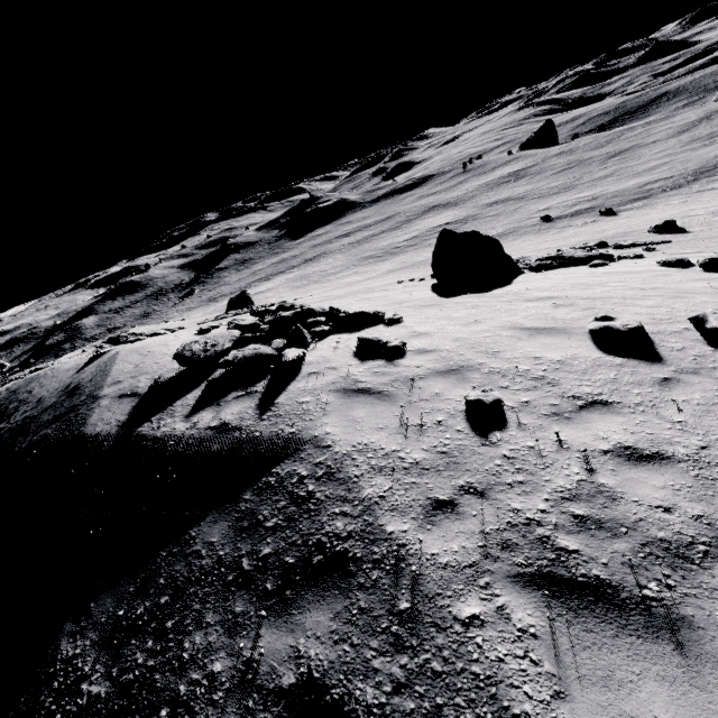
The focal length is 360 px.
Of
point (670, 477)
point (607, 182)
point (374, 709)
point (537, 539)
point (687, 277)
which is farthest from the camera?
point (607, 182)

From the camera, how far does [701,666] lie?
2.47 meters

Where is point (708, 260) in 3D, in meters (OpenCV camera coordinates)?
(10.27, -2.89, 10.55)

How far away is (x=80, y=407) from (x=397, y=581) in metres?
9.43

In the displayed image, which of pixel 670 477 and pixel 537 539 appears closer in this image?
pixel 537 539

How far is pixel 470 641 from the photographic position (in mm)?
2812

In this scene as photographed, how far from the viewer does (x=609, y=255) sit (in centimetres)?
1505

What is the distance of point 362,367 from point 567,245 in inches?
960

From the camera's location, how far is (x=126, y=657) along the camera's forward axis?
380 centimetres

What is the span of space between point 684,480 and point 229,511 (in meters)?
5.35

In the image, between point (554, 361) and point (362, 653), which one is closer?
point (362, 653)

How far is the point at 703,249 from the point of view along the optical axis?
1456 cm

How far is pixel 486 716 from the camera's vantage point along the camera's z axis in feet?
8.09

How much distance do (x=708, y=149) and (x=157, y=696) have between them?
6114 centimetres

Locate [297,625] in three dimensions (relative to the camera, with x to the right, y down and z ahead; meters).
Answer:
(-0.58, 2.52, 3.39)

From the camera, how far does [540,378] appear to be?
233 inches

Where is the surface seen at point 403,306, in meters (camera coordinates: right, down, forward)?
(1.46, -1.72, 11.84)

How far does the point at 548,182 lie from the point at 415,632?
226 feet

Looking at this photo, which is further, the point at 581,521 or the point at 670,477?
the point at 670,477

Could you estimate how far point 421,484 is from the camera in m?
4.24

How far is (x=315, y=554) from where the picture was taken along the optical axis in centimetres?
389

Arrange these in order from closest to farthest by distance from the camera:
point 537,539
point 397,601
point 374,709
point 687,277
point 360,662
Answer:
point 374,709 < point 360,662 < point 397,601 < point 537,539 < point 687,277

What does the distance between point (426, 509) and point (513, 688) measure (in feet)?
5.19
